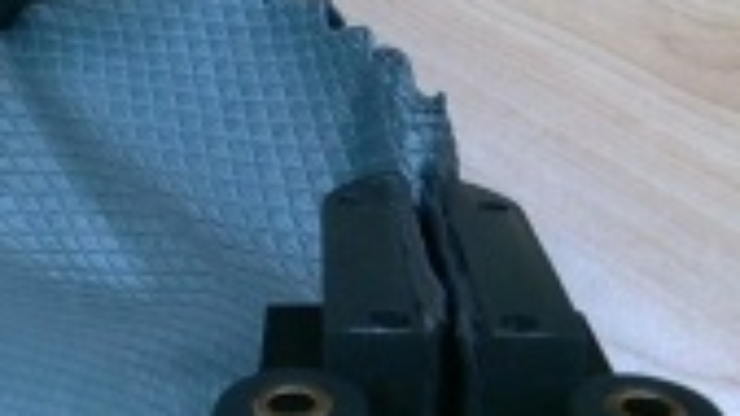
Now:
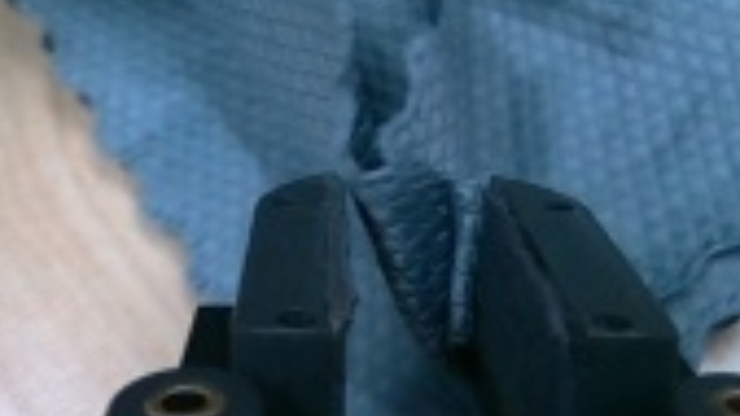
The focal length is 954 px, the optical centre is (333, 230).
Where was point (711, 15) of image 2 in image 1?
out of view
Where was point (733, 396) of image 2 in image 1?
on the gripper
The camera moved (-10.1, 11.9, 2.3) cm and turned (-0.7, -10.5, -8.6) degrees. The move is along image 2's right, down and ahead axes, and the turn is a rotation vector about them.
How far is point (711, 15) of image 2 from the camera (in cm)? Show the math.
In image 1: out of view, so can't triangulate
Depth by eye ≈ 11.9 cm
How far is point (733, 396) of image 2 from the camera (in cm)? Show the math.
In image 1: it moves with the camera, so can't triangulate
Depth by eye ≈ 7.0 cm
